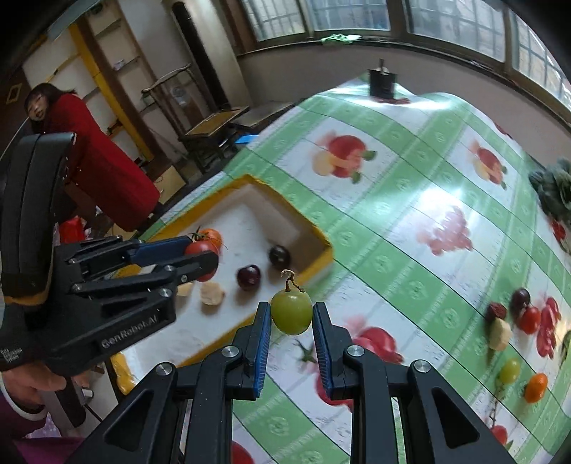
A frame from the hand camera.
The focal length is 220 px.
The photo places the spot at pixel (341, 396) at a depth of 6.4 centimeters.
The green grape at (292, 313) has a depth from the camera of 11.2 centimeters.
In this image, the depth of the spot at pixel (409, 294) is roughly 20.0 centimeters.
